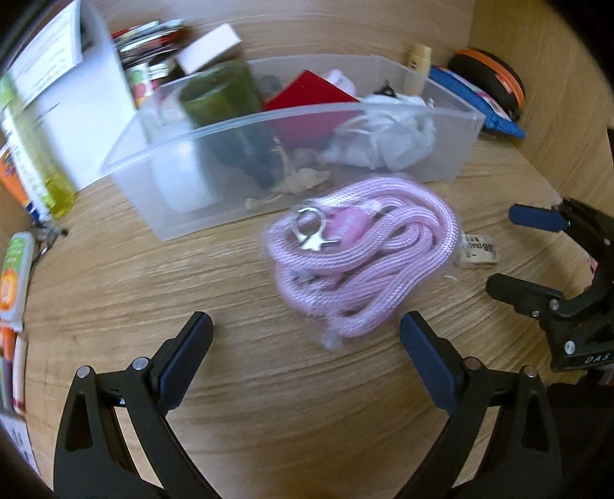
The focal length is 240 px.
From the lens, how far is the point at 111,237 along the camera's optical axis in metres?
0.15

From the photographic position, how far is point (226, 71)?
8.9 cm

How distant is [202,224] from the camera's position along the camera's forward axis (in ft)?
0.48

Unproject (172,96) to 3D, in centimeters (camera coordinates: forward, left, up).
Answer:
(14.8, 11.6, 13.2)

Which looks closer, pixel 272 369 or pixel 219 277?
pixel 272 369

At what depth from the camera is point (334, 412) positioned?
0.307 ft

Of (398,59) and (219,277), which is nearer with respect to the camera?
(219,277)

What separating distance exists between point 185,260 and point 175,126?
8.6 centimetres

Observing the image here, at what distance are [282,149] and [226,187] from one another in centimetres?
3.9

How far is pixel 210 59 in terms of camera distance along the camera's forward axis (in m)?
0.18

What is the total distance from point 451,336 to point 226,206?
0.16 metres

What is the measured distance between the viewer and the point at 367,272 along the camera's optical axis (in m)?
0.12

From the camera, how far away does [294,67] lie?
0.20m

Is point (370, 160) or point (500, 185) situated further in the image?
point (500, 185)

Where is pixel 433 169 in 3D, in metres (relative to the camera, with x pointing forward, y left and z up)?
(0.168, -0.104, 0.066)

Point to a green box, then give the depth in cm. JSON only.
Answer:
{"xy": [218, 96], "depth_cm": 8.4}

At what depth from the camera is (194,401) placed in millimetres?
93

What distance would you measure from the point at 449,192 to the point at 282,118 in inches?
6.31
